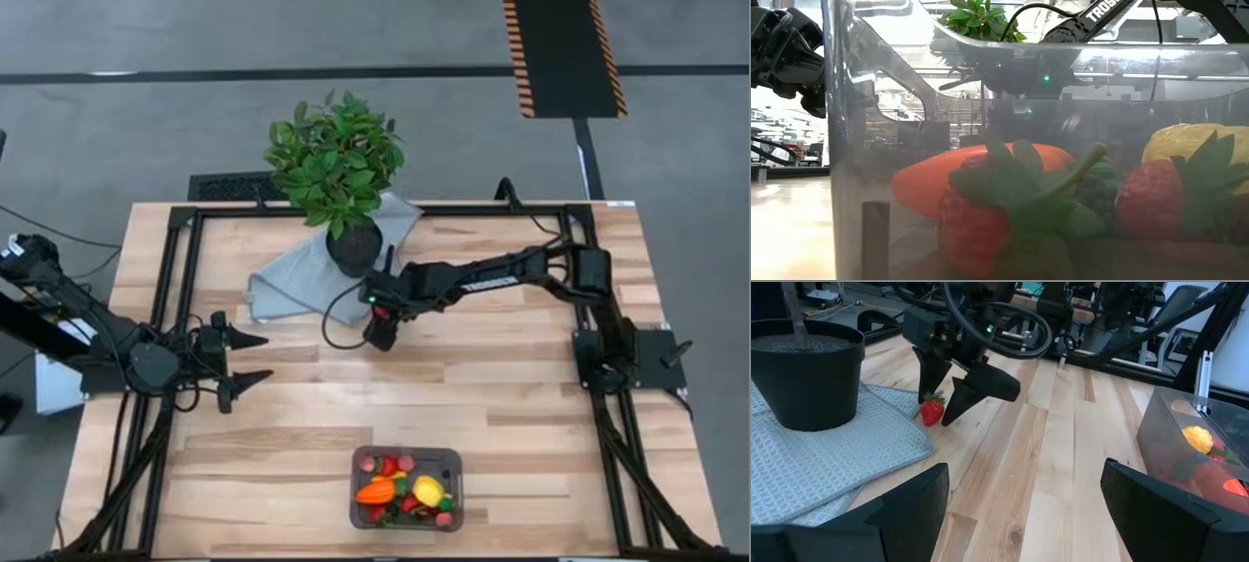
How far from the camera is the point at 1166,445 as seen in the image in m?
0.320

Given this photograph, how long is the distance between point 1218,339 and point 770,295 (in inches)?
144.35

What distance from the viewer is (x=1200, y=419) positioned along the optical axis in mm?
418

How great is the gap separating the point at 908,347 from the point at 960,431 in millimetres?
349

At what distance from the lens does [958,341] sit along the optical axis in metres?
0.299

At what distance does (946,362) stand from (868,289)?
5.485 metres

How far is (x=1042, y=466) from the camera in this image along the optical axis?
0.334m

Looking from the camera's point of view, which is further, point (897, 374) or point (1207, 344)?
point (1207, 344)

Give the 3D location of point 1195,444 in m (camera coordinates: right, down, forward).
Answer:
(0.274, 0.033, 0.367)

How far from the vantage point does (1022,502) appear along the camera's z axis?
0.277m

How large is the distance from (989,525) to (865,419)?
219 mm

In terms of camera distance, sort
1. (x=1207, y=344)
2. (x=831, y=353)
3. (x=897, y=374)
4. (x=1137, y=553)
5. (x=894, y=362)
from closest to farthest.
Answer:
(x=1137, y=553) < (x=831, y=353) < (x=897, y=374) < (x=894, y=362) < (x=1207, y=344)

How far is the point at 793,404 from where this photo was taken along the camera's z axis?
279 mm

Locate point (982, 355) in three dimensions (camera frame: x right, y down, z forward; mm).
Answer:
(-20, -81, 326)

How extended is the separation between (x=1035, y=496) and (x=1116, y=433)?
22.9 cm

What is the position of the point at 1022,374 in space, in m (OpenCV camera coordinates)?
(0.050, -0.104, 0.592)

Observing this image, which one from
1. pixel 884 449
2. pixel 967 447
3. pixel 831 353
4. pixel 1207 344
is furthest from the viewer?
pixel 1207 344

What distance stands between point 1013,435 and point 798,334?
28.2 cm

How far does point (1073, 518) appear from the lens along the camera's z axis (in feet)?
0.886

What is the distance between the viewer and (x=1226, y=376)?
3892 mm

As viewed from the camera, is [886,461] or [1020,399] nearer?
[886,461]

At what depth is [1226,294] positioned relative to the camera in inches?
22.90
